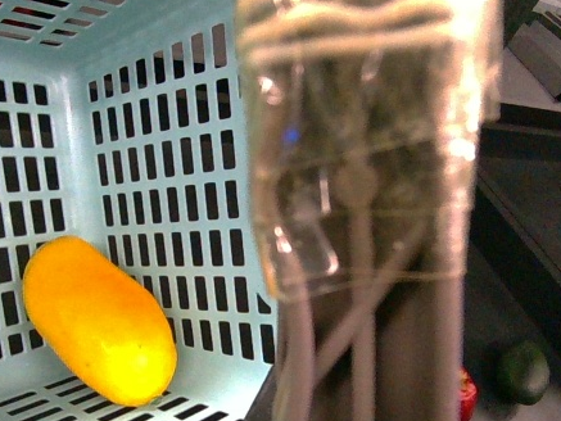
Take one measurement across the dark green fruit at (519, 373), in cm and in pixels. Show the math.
Real size ~ 6.9 cm
Edges: (497, 373), (548, 373)
Size in pixels = 548 - 497 = 51 px
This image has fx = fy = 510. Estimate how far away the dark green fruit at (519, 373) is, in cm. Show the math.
Distance = focal length * real size / size in pixels = 510 * 6.9 / 51 = 69.0 cm
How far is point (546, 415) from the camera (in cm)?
71.1
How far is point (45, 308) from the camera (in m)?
0.296
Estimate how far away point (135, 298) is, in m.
0.311
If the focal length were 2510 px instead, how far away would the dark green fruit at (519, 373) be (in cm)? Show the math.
Distance = focal length * real size / size in pixels = 2510 * 6.9 / 51 = 339.6 cm
